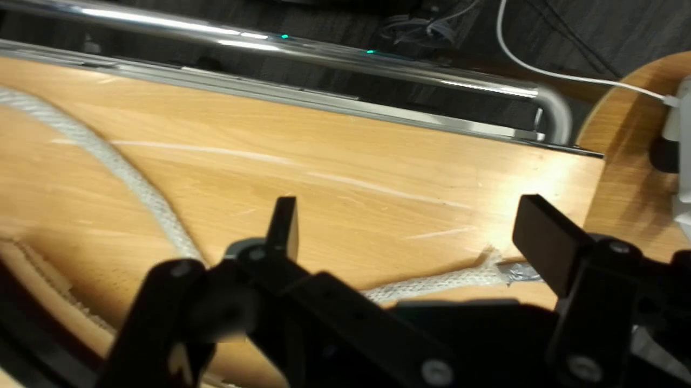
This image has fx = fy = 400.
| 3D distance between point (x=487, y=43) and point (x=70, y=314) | 117 centimeters |
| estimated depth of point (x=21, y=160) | 40 centimeters |
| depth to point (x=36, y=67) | 38 centimeters |
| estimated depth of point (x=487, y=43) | 115 centimeters |
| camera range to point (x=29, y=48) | 39 centimeters |
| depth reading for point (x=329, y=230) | 42 centimeters |
